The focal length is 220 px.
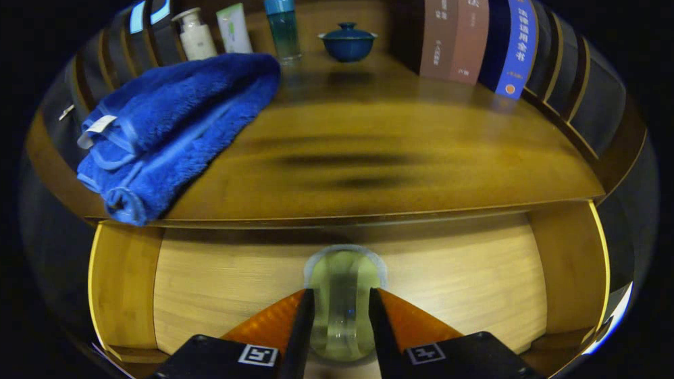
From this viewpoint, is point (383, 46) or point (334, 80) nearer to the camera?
point (334, 80)

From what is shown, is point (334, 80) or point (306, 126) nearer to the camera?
point (306, 126)

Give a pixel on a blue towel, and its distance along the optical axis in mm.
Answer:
[175, 129], 108 mm

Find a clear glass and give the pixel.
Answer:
[341, 305]

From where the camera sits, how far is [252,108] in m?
0.162

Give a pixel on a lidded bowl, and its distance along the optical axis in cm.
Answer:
(347,42), 20.2 cm

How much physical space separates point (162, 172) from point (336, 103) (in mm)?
141

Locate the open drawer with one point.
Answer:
(444, 278)

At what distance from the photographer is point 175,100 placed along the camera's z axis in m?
0.101

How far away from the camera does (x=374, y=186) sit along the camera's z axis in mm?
112

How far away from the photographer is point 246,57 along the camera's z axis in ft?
0.450

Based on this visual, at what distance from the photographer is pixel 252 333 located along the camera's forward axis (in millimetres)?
73

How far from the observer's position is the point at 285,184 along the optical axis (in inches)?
4.64

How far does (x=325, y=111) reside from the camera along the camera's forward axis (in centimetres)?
16.3

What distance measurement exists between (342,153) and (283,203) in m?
0.049

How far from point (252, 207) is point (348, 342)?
0.100 m

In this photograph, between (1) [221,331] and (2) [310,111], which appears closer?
(1) [221,331]

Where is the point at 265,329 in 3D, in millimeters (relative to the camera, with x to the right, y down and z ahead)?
(-33, 72, 77)

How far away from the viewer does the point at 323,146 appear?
135mm

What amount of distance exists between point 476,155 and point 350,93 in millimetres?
122

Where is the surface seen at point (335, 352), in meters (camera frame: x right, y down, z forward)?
(-0.002, 0.102, 0.089)

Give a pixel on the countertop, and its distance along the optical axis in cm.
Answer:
(377, 155), 12.7 cm
